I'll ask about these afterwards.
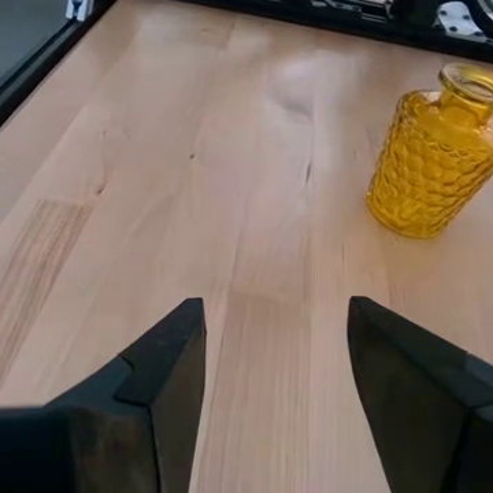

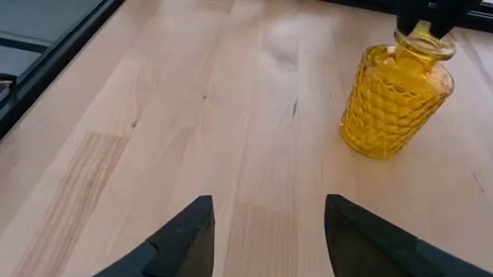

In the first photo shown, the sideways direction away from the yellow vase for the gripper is left.
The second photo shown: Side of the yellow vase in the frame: right.
